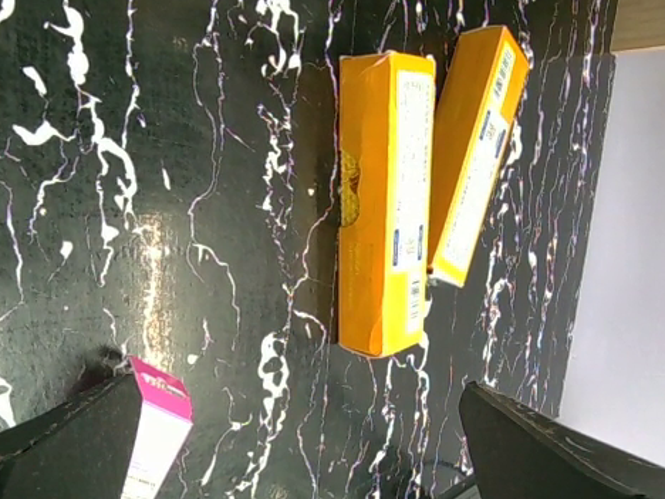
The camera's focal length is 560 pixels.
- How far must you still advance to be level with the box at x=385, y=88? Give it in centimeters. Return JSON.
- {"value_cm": 22.8}
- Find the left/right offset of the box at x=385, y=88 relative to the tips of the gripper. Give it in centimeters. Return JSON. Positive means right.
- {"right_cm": 4.4}
